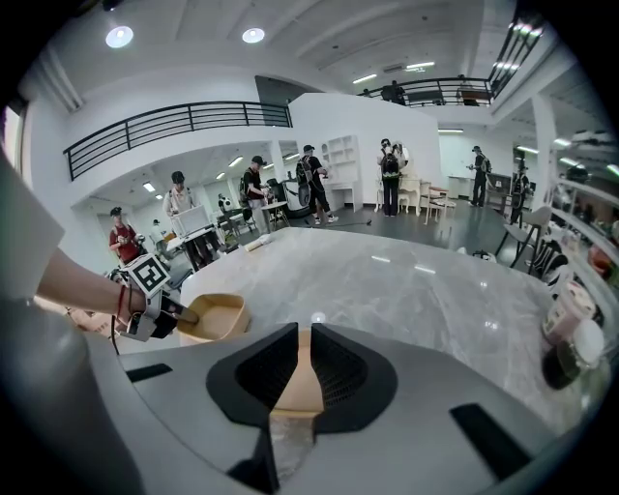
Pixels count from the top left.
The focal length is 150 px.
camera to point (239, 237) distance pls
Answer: 139.9 inches
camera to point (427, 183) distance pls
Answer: 94.9 inches
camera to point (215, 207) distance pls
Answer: 202.0 inches
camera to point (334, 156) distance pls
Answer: 139.7 inches
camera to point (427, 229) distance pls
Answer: 80.1 inches
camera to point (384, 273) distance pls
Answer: 14.0 inches
